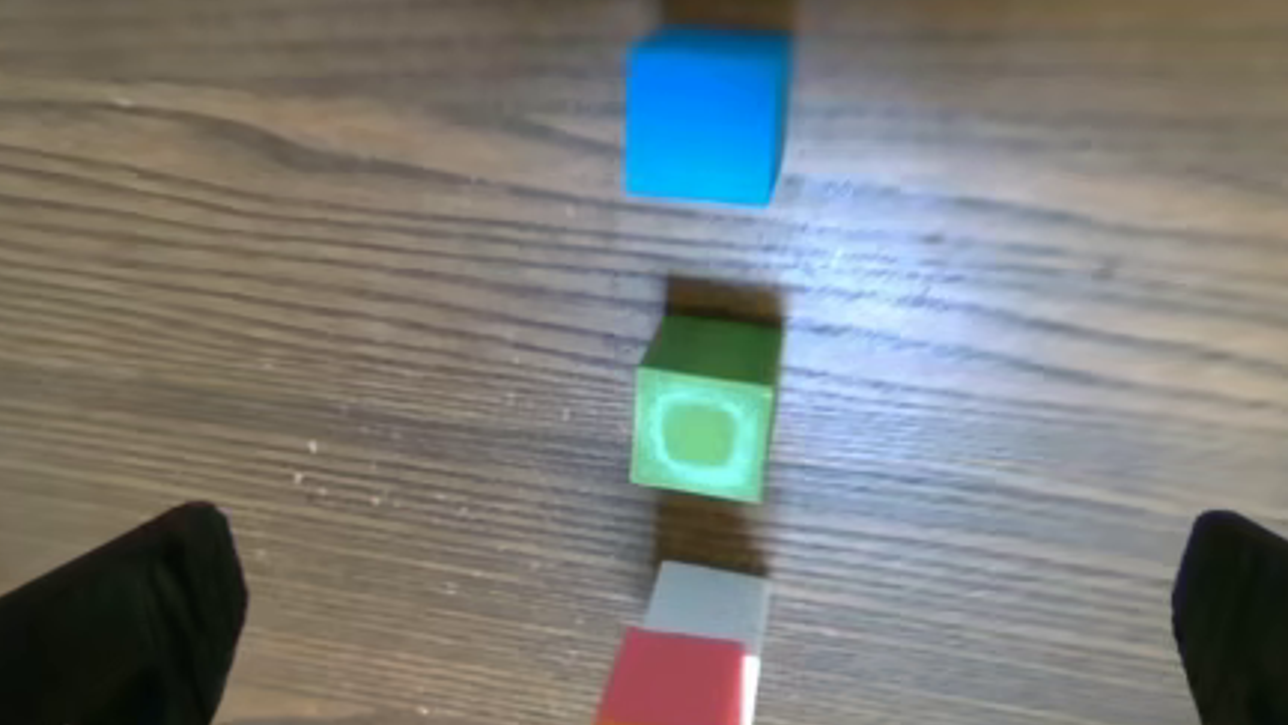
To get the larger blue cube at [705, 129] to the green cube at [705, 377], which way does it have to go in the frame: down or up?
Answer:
down
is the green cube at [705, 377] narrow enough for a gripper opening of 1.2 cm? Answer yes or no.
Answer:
no
